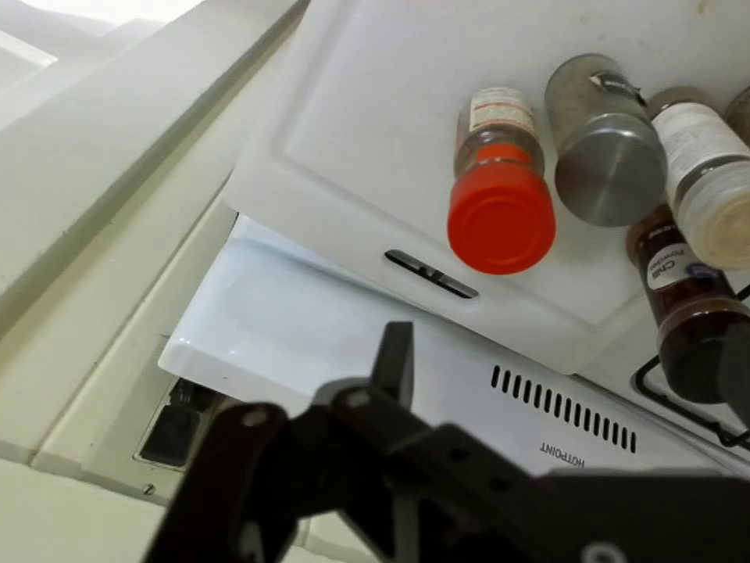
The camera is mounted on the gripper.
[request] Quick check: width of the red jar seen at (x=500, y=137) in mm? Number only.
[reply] 37
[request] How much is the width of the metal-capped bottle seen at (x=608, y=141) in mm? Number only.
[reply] 39
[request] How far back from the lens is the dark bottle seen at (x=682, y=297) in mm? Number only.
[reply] 290
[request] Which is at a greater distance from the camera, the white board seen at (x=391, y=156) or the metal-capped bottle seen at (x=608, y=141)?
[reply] white board
